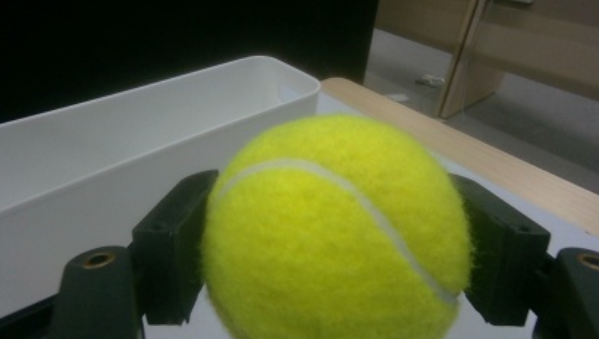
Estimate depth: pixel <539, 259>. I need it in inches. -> 2.7 inches
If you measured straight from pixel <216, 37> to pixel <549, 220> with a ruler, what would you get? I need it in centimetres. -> 110.6 centimetres
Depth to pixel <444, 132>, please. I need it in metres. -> 0.428 metres
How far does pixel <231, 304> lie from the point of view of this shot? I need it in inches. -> 2.6 inches
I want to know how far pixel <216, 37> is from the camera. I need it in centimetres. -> 111.7 centimetres
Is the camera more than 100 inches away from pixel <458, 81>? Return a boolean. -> False
